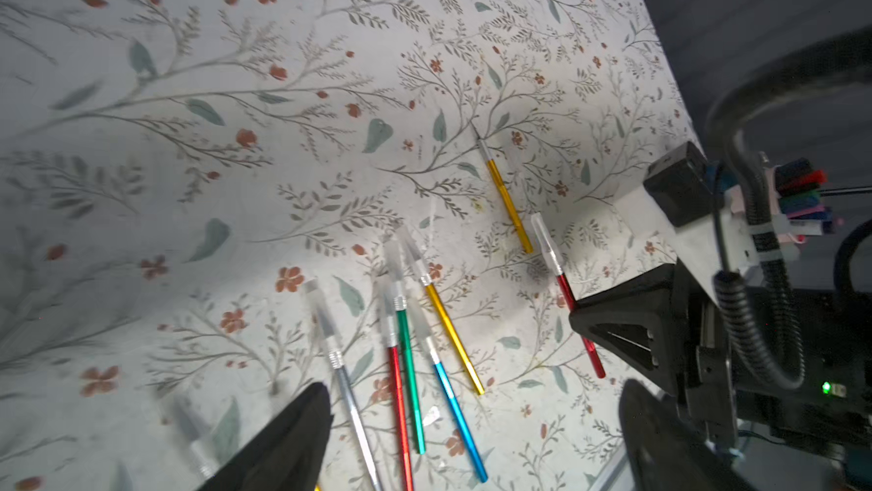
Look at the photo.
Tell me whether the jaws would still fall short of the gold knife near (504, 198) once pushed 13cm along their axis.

Yes.

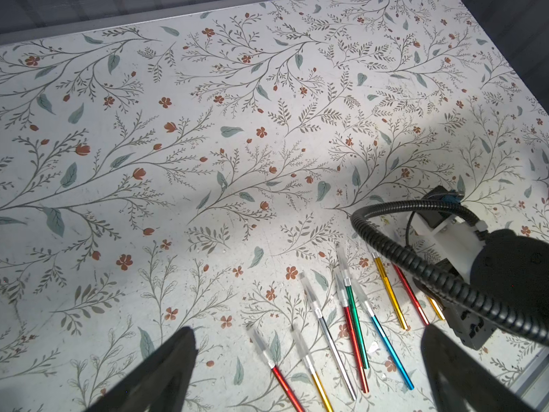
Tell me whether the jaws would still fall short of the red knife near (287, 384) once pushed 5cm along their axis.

Yes.

